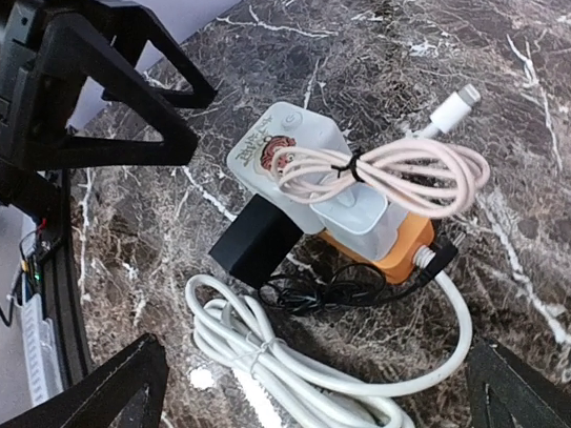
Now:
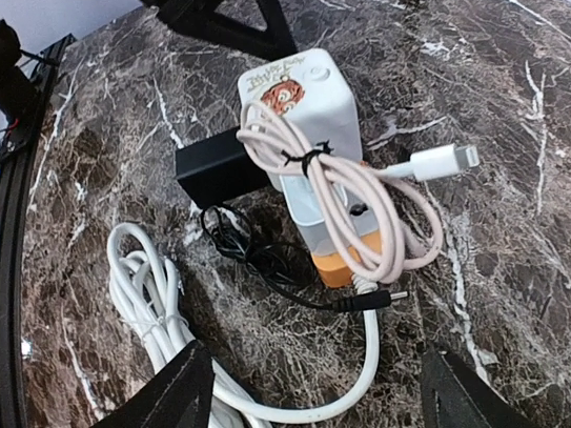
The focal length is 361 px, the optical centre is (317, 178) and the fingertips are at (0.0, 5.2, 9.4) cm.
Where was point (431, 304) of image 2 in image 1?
[492, 278]
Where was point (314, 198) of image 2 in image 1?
[355, 210]
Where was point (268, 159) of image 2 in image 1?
[310, 193]
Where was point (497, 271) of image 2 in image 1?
[541, 231]
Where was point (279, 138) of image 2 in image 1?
[316, 164]
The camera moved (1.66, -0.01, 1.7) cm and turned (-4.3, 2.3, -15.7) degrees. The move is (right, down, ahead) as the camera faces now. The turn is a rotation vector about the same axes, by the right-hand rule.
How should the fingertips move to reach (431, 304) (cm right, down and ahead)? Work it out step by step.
Same point in image 1: (492, 278)
Lens distortion: too large to triangulate
Depth by eye ≈ 19.9 cm
Right of the camera ≈ 6.8 cm
Down from the camera ≈ 7.5 cm
Offset = (right, down, depth) − fingertips = (6.8, 7.5, 19.9) − (0.0, 5.2, 9.4) = (6.8, 2.3, 10.5) cm
Is that point where the fingertips would close? no
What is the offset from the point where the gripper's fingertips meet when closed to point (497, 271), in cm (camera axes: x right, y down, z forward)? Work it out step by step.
Same point in image 1: (541, 231)
Lens distortion: too large to triangulate
Depth by eye ≈ 20.2 cm
Right of the camera ≈ 11.3 cm
Down from the camera ≈ 5.8 cm
Offset = (right, down, depth) − fingertips = (11.3, 5.8, 20.2) − (0.0, 5.2, 9.4) = (11.3, 0.6, 10.8) cm
Is that point where the fingertips would close? no
